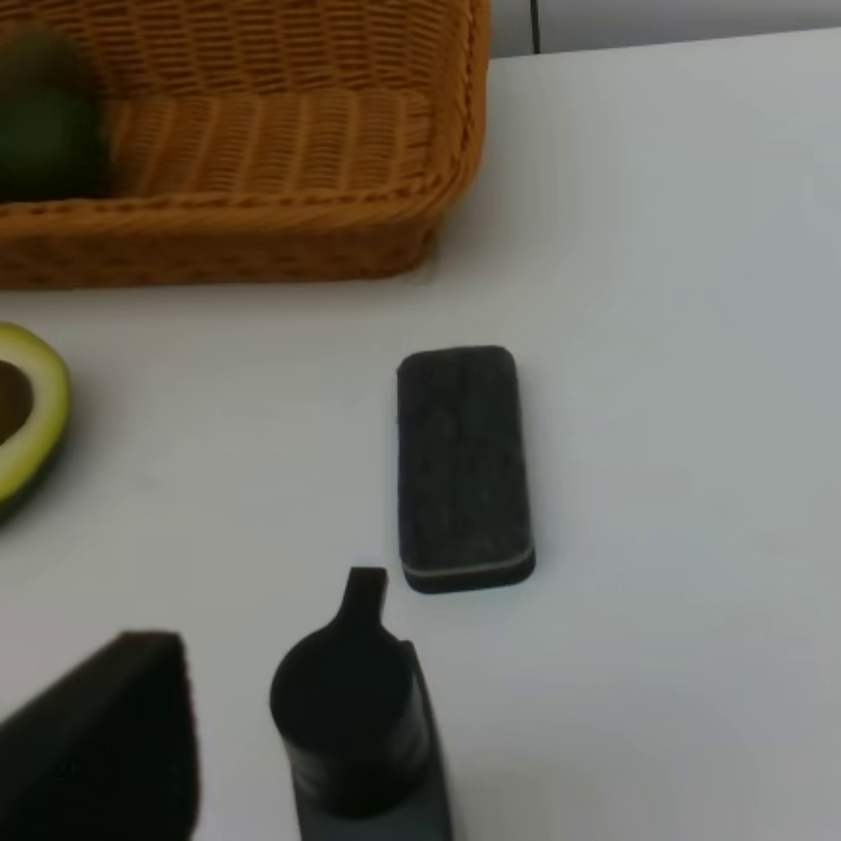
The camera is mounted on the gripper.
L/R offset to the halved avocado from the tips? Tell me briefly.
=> Looks like 0.215 m to the left.
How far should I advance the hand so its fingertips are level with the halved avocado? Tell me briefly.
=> 0.316 m.
